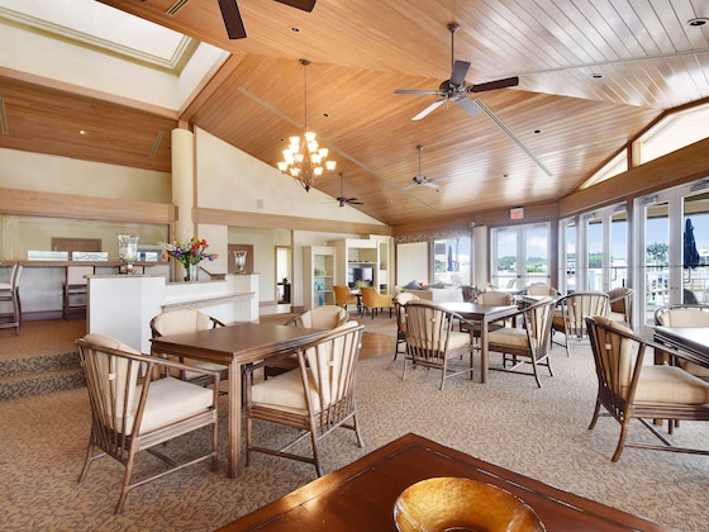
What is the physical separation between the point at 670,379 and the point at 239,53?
5920mm

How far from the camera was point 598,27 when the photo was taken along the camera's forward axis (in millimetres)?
3153

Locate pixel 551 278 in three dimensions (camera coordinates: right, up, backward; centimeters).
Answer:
(421, -26, -830)

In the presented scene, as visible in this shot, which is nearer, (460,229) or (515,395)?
(515,395)

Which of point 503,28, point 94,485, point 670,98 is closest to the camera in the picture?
point 94,485

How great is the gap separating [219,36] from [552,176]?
5994 millimetres

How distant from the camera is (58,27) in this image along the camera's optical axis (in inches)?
245

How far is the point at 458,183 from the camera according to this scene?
803cm

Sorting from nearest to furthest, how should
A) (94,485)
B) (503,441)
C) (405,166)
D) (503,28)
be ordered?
(94,485) < (503,441) < (503,28) < (405,166)

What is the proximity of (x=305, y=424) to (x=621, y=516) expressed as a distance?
60.0 inches

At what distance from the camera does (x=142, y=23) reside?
6671 millimetres

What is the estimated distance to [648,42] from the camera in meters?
3.33

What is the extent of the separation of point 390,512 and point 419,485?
113mm

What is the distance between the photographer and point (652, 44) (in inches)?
132

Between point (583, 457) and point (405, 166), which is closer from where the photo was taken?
point (583, 457)

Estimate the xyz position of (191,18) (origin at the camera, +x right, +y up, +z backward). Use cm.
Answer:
(-177, 269, -422)

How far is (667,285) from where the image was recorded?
5.53m

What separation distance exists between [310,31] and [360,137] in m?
2.95

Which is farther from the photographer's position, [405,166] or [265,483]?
[405,166]

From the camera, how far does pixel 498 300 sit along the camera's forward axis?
519cm

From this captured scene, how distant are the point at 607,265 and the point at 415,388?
5038 millimetres

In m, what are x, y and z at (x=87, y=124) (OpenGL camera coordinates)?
(-5.03, 2.66, -7.30)

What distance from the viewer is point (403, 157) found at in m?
7.37
